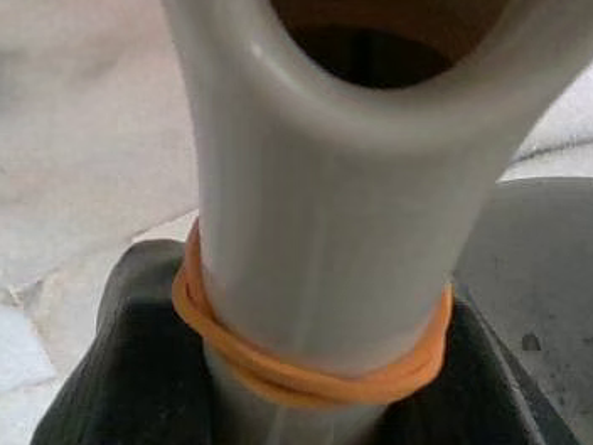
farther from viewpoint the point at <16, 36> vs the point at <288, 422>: point at <16, 36>
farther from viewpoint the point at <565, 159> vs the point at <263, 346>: point at <565, 159>
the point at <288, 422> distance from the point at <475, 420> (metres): 0.017
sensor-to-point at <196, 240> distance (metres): 0.063
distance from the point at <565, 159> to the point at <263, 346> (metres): 0.595
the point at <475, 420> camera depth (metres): 0.061
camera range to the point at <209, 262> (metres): 0.059
